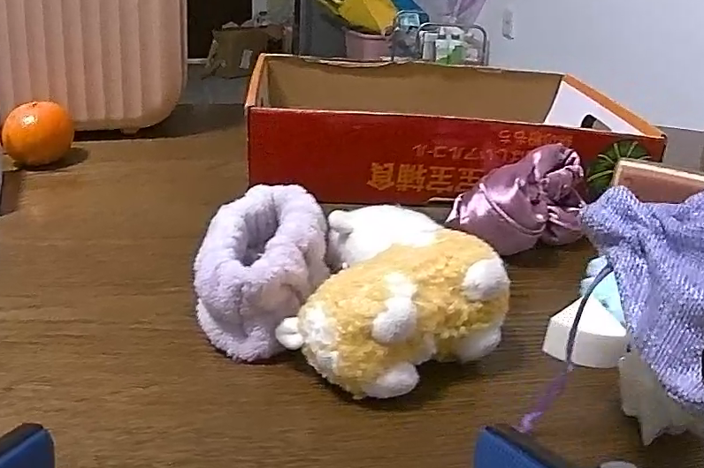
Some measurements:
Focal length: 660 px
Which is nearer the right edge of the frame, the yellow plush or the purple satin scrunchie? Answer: The purple satin scrunchie.
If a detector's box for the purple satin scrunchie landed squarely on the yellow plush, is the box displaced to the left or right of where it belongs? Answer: Left.
